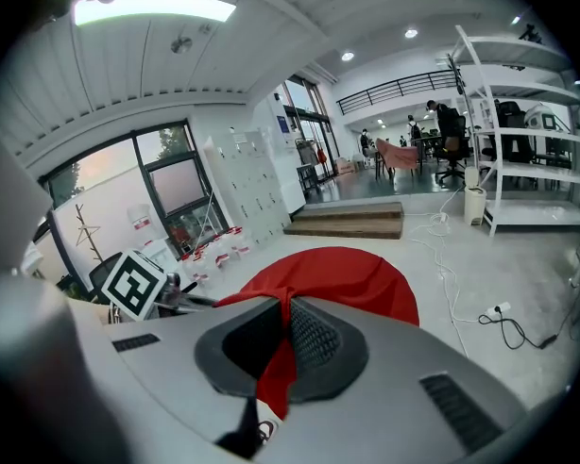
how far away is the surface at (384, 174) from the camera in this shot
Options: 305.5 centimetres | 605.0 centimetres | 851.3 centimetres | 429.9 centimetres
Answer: 305.5 centimetres
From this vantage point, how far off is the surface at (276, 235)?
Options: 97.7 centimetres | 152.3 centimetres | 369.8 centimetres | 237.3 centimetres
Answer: 237.3 centimetres
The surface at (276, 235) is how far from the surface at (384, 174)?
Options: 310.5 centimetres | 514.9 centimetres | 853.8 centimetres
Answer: 310.5 centimetres
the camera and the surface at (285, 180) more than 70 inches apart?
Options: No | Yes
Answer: Yes
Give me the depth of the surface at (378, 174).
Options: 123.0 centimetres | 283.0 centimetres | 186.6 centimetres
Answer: 283.0 centimetres
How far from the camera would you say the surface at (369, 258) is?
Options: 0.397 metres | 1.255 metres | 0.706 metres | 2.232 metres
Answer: 0.397 metres
